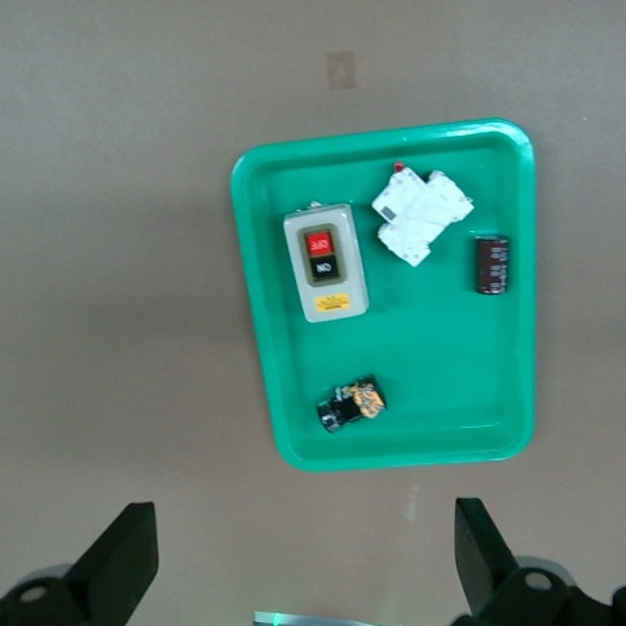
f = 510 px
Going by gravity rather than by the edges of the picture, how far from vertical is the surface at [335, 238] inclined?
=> 78 deg
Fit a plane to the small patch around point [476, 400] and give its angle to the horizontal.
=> 2 deg
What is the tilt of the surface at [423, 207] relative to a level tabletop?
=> 1 deg
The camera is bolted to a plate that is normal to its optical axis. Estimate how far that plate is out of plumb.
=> 70 deg
